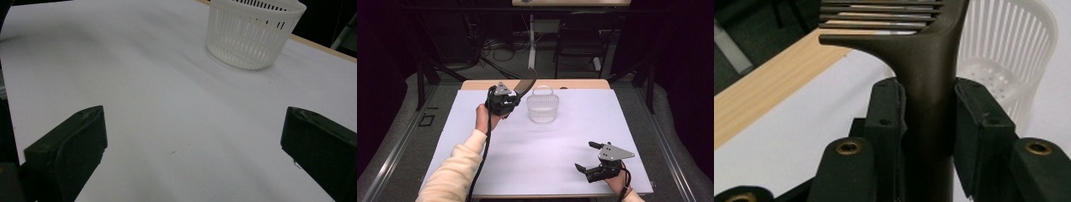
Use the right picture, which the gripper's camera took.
In this picture, how far from the camera is the comb located at (927, 76)? (in inches) A rough figure will do. Answer in a sentence. The camera sees the comb located at (927, 76) at a depth of 4 inches.
Which one is deeper in the image, the spot at pixel (785, 165) or the spot at pixel (748, 69)? Answer in a sentence. Checking the spot at pixel (748, 69) against the spot at pixel (785, 165), the farther from the camera turns out to be the spot at pixel (748, 69).
Compared with the spot at pixel (900, 8), is the spot at pixel (729, 186) closer to the camera? No
